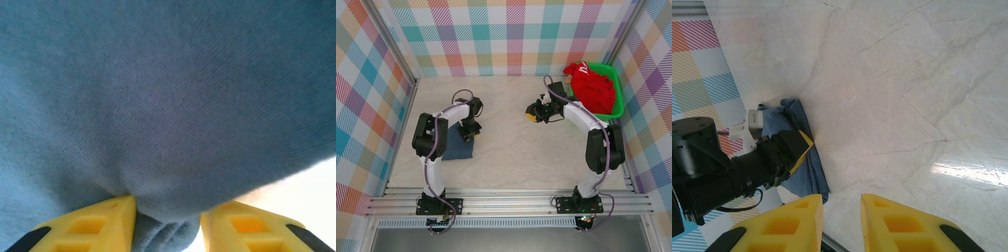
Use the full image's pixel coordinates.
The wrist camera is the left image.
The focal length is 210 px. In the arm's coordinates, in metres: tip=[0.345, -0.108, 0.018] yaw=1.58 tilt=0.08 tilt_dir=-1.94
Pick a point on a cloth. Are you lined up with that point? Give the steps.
Cloth: at (168, 105)
Going straight down, the gripper lands at: (166, 204)
Offset right in the picture ≈ 0.000 m
Offset up in the picture ≈ 0.048 m
Picture right, in the arm's axes = (cos(yaw), sin(yaw)) = (cos(1.58), sin(1.58)) = (-0.009, 1.000)
Picture up, in the arm's axes = (-sin(yaw), cos(yaw)) = (-1.000, -0.009)
Move = offset right · picture right + offset up · picture up = 0.000 · (-0.009, 1.000) + 0.048 · (-1.000, -0.009) = (-0.048, 0.000) m
Target = tip + move = (0.345, -0.108) + (-0.048, 0.000) = (0.297, -0.108) m
Distance to move = √((-0.048)² + 0.000²) = 0.048 m
Lined up (within 0.02 m)? 0.048 ≥ 0.02, so no
